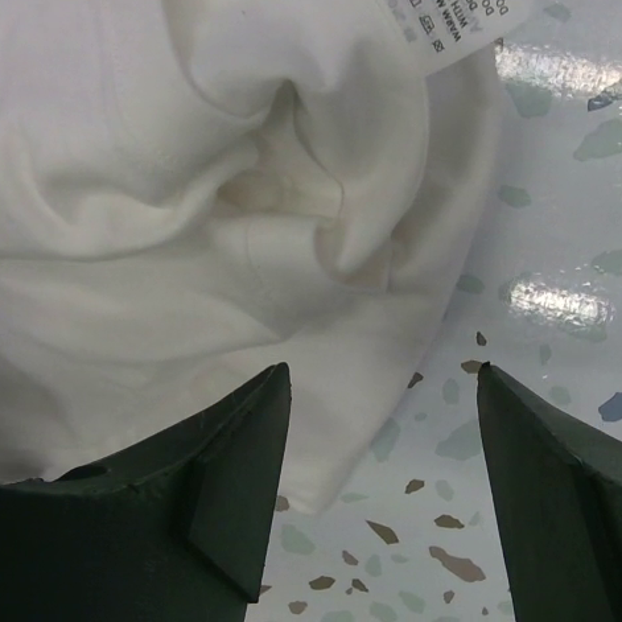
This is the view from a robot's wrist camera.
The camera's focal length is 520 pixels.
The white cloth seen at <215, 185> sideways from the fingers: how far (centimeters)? Left 5 centimeters
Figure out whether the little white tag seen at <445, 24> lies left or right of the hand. Right
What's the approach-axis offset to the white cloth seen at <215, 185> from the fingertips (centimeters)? About 4 centimeters
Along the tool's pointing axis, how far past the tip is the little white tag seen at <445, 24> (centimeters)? About 3 centimeters
